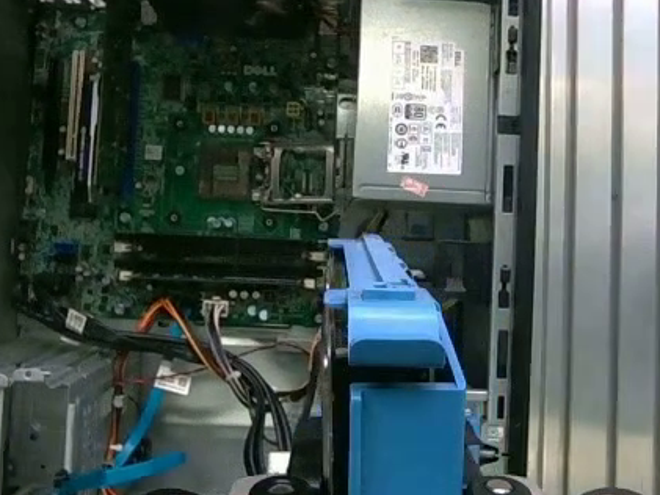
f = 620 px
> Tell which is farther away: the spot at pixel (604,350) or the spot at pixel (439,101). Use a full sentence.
Out of the spot at pixel (604,350) and the spot at pixel (439,101), the one further from the camera is the spot at pixel (604,350).
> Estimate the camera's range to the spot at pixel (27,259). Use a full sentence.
The depth of the spot at pixel (27,259) is 48.7cm.
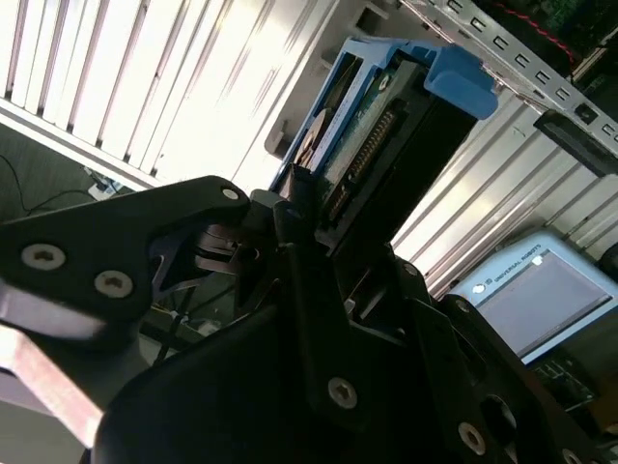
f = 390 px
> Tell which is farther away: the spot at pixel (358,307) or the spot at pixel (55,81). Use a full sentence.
Out of the spot at pixel (358,307) and the spot at pixel (55,81), the one further from the camera is the spot at pixel (55,81).
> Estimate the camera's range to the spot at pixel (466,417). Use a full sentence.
The depth of the spot at pixel (466,417) is 7.2cm.
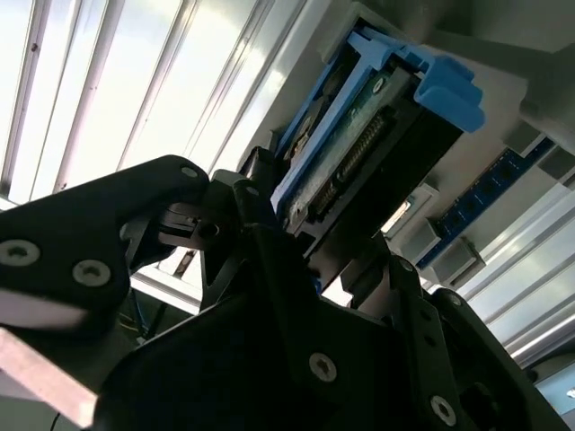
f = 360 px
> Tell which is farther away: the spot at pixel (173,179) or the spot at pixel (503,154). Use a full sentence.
Out of the spot at pixel (173,179) and the spot at pixel (503,154), the one further from the camera is the spot at pixel (503,154).
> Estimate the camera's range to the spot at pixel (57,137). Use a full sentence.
The depth of the spot at pixel (57,137) is 27.1cm.
